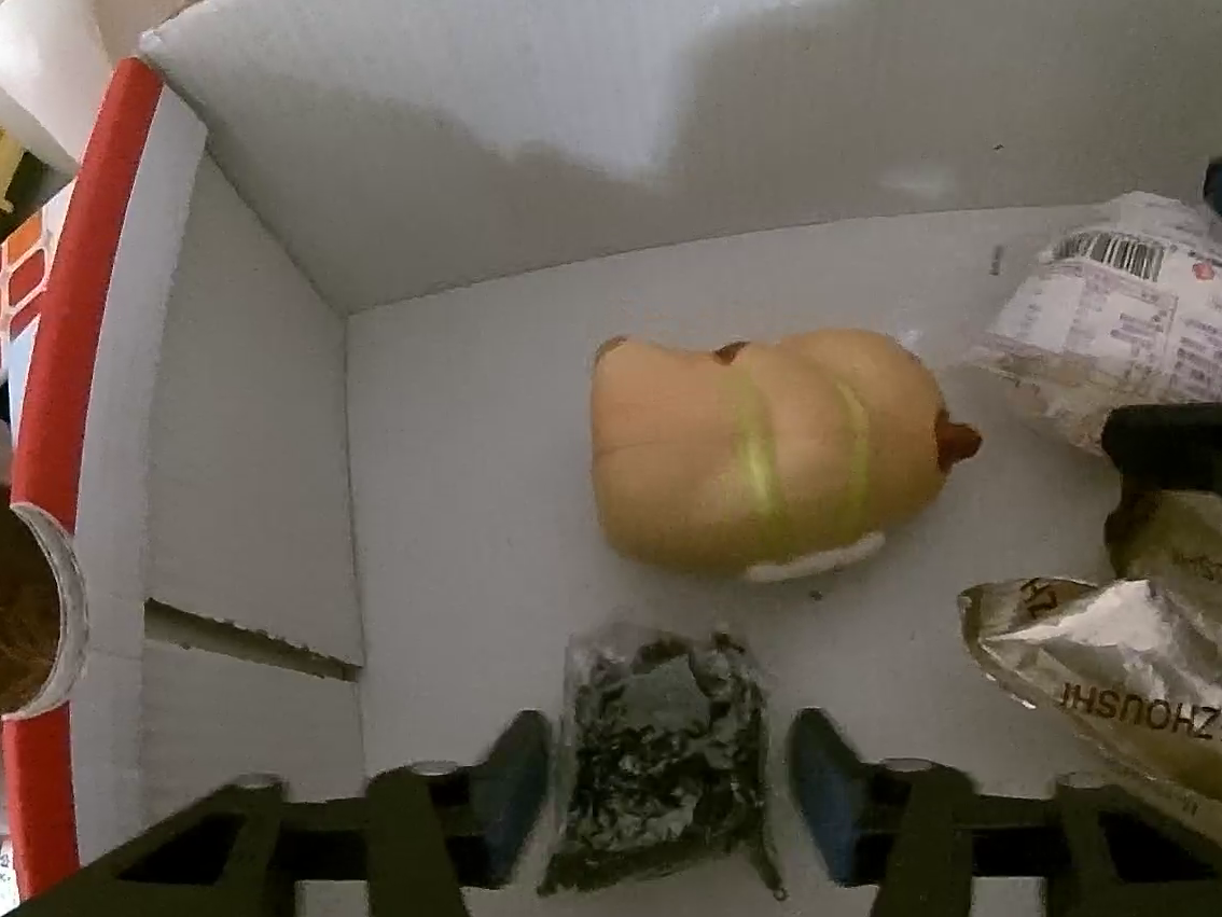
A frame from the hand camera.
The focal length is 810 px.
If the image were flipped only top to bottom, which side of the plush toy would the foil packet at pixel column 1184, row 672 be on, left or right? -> right
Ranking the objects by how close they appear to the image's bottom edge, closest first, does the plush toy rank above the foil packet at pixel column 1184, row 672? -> no
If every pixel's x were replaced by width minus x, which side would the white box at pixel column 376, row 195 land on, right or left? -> right
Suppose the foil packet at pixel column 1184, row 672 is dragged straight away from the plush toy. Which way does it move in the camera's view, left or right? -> right
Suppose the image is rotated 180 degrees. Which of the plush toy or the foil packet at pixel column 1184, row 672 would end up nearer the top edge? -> the foil packet
